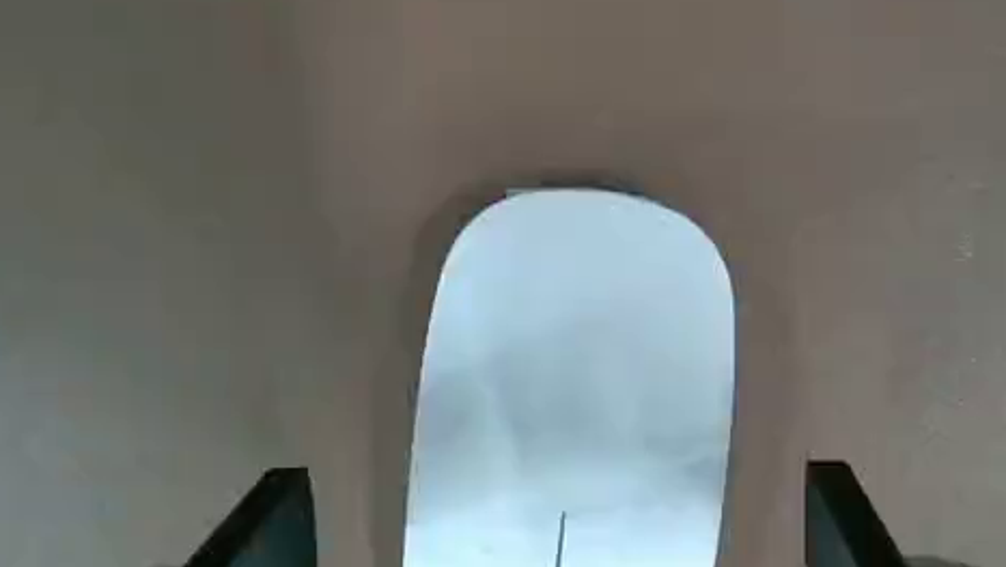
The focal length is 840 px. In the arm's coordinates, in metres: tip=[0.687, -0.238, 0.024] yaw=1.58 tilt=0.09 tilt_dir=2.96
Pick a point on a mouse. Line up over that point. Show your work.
Mouse: pixel (563, 436)
Spot straight below the gripper: (566, 470)
Offset right in the picture ≈ -0.001 m
Offset up in the picture ≈ 0.007 m
Picture right, in the arm's axes = (cos(yaw), sin(yaw)) = (cos(1.58), sin(1.58)) = (-0.009, 1.000)
Picture up, in the arm's axes = (-sin(yaw), cos(yaw)) = (-1.000, -0.009)
Move = offset right × picture right + offset up × picture up = -0.001 × (-0.009, 1.000) + 0.007 × (-1.000, -0.009) = (-0.007, -0.001) m
Target = tip + move = (0.687, -0.238) + (-0.007, -0.001) = (0.680, -0.239) m
Distance to move = √((-0.007)² + (-0.001)²) = 0.007 m
Lined up already (within 0.02 m)? 0.007 < 0.02, so yes
